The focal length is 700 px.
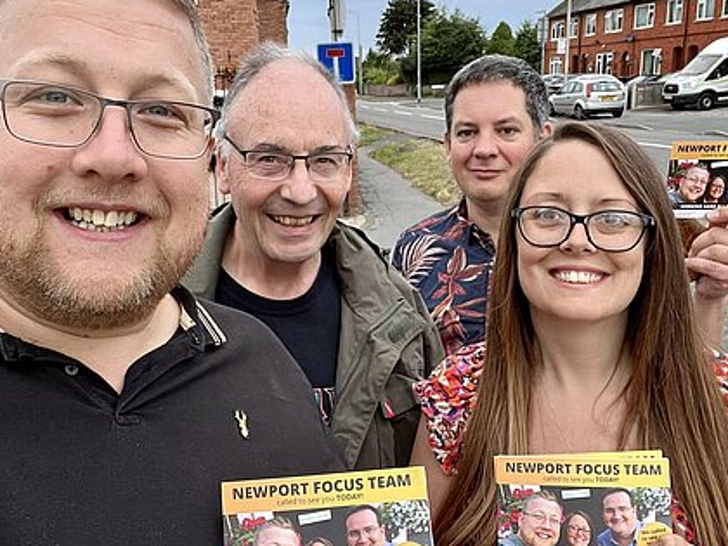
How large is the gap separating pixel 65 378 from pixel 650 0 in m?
48.6

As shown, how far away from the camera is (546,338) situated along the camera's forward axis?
188 centimetres

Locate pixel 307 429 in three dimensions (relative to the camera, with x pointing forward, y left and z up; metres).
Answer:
(1.61, 0.13, -0.36)

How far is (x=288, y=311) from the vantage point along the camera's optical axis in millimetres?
2194

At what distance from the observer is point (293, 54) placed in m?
2.30

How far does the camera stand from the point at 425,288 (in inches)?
105

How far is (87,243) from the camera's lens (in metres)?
1.30

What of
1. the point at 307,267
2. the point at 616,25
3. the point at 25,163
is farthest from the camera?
the point at 616,25

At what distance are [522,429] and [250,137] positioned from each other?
1.18m

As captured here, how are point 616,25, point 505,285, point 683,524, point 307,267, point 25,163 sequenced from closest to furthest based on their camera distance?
point 25,163 < point 683,524 < point 505,285 < point 307,267 < point 616,25

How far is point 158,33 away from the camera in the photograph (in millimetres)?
1383

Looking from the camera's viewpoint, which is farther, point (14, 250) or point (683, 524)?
point (683, 524)

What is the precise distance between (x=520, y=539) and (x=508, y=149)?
1.66m

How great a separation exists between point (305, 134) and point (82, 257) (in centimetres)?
100

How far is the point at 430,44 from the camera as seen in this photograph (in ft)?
196

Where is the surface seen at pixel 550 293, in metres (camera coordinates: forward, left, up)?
(1.75, -0.47, -0.05)

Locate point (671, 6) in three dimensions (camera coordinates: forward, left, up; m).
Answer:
(41.56, -18.48, 16.03)

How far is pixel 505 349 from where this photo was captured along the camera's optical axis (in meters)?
1.88

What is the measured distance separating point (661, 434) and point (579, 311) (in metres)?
0.37

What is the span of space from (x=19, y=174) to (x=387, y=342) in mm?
1171

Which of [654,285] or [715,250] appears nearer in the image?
[654,285]

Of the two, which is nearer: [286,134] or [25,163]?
[25,163]

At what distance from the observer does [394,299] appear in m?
2.22
